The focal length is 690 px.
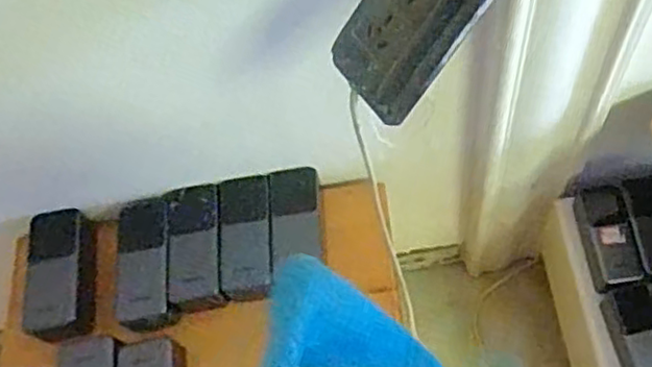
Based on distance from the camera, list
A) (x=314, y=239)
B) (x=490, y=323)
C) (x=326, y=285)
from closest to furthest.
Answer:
1. (x=326, y=285)
2. (x=314, y=239)
3. (x=490, y=323)

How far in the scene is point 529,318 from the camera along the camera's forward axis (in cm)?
118.7

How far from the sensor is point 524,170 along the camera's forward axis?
847mm

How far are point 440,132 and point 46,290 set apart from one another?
0.460 metres

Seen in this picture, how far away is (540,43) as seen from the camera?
59.0 cm

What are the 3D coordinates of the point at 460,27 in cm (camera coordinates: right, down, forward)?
(8.5, -9.9, 42.7)

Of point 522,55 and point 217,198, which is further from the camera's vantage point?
point 217,198

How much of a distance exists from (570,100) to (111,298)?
0.538 m

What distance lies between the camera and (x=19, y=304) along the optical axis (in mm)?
836

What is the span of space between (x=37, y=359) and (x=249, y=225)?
0.848ft

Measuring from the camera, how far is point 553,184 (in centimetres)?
91.1

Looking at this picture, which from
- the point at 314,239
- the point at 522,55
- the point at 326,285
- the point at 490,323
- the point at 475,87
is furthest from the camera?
the point at 490,323

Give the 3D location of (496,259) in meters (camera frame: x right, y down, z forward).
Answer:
(0.293, 0.130, 1.182)

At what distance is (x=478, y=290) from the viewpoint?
1209 millimetres

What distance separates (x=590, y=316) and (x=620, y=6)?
46.4cm

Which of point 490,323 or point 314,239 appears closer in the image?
point 314,239

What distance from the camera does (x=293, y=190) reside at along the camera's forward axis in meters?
0.812

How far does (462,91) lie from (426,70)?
0.272 meters

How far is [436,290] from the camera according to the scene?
3.922ft

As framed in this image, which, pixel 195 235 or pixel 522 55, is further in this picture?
pixel 195 235

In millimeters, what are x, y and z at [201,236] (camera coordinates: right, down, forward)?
(-132, 56, 804)

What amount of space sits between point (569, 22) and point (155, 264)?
50.2cm

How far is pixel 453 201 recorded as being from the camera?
38.67 inches
